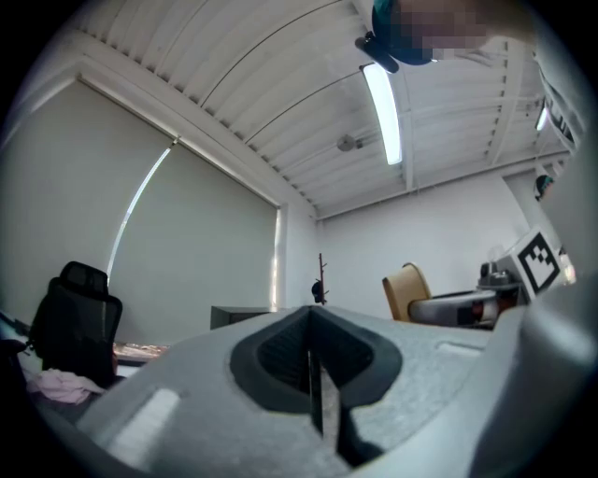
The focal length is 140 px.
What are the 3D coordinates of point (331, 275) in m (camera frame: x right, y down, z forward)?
(0.480, 0.690, 2.473)

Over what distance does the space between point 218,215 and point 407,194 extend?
3013mm

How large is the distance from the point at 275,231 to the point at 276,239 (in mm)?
135

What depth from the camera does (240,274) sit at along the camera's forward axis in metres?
1.445

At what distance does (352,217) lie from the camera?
263.6 centimetres

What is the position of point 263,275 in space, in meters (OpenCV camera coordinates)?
(-0.521, 0.487, 1.724)

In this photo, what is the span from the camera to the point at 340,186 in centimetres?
232.0

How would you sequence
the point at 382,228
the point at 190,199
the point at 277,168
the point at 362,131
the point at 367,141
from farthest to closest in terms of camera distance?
1. the point at 382,228
2. the point at 277,168
3. the point at 367,141
4. the point at 362,131
5. the point at 190,199

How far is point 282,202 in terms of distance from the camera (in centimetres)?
222.6

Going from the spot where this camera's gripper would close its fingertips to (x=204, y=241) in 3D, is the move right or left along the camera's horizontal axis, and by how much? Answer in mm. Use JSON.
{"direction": "left", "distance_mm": 976}

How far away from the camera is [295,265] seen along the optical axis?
1.999 meters

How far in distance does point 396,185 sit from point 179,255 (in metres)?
3.196

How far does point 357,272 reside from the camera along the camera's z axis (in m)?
2.262

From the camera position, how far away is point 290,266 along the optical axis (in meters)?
1.894

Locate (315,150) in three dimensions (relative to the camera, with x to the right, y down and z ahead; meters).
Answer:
(0.141, -1.167, 1.696)

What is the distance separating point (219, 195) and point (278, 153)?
95.9 cm

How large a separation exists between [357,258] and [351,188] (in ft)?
4.097

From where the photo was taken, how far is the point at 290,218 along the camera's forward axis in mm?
2176

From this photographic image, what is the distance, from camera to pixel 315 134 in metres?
1.476

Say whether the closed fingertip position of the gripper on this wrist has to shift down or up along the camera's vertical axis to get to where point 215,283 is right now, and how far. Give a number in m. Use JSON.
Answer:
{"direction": "down", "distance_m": 0.384}

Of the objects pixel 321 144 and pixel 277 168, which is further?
pixel 277 168

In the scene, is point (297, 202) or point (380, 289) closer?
point (380, 289)

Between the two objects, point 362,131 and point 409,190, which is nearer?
point 362,131

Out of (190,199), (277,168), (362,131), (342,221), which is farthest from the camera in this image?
(342,221)

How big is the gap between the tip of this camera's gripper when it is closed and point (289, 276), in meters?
1.784

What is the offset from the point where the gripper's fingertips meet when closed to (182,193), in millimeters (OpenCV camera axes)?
(-1170, -476, 949)

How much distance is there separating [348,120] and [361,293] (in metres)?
2.428
